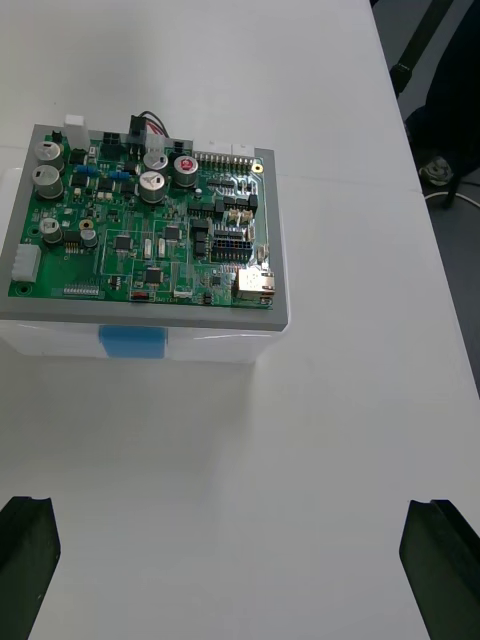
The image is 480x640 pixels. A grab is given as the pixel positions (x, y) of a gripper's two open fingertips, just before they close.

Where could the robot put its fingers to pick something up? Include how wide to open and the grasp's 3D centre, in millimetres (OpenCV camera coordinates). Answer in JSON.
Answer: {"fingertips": [[252, 263], [253, 313]], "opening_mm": 39, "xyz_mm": [12, -23, 269]}

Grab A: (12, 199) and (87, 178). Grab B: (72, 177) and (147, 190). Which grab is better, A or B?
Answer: A

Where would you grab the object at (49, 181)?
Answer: [[25, 191], [73, 182]]

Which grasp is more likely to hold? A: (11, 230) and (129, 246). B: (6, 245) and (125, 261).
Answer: A

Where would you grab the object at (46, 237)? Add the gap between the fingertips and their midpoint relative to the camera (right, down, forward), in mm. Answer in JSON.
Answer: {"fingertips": [[30, 227], [112, 247]], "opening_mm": 56, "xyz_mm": [-110, -56, 263]}

